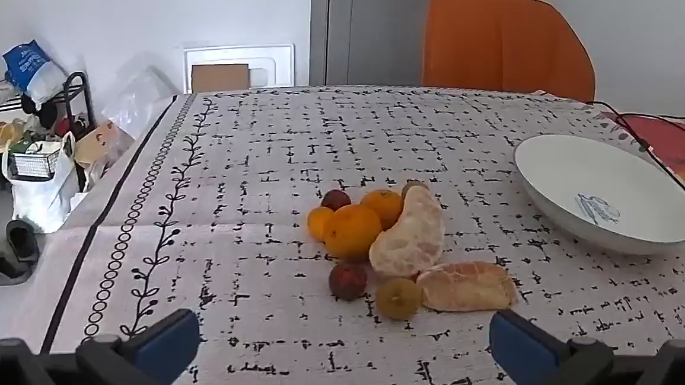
Q: How far should the jaws open to grab the brown fruit near (346, 279)?
(1) 1.5 cm (2) 2.5 cm (3) 4.2 cm (4) 0.9 cm
A: (2)
